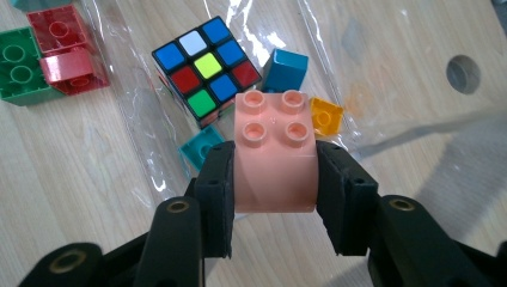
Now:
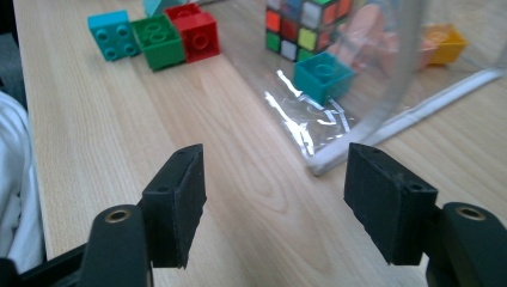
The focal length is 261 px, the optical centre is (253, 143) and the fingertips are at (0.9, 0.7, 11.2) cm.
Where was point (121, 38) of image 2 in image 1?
out of view
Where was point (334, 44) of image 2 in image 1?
[220, 121]
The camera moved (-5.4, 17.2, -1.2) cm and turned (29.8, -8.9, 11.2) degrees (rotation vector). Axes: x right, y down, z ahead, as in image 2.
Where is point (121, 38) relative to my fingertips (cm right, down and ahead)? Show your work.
Match in image 1: out of view, so can't triangulate
Estimated depth ≈ 21.9 cm
Right of the camera ≈ -11.2 cm
Down from the camera ≈ -8.9 cm
Offset = (right, down, depth) - fingertips = (-11.2, -8.9, 21.9) - (0.9, 0.7, 11.2) = (-12.1, -9.6, 10.7) cm
Is that point where the fingertips would close? no
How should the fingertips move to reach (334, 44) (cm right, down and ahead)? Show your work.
Match in image 1: (220, 121)
Lens distortion: small
Corrected for the turn = (220, 121) rotated by (-29.8, 8.9, -11.2) degrees = (271, 267)
Disparity in y = 267 - 44 = 223 px
Pixels from centre = 267 - 143 = 124 px
Depth = (focal length * move down - pixels from centre * move ahead) / disparity = (261 * 17.2 - 124 * (-1.2)) / 223 = (4489.2 - (-148.8)) / 223 = 4638 / 223 = 20.8 cm
Right of the camera = (x - centre x) * depth / focal length = (334 - 253) * 20.8 / 261 = 6.5 cm
Down from the camera = (y - centre y) * depth / focal length = (44 - 143) * 20.8 / 261 = -7.9 cm
Offset = (right, down, depth) - fingertips = (6.5, -7.9, 20.8) - (0.9, 0.7, 11.2) = (5.6, -8.6, 9.6) cm
Is that point where the fingertips would close? no
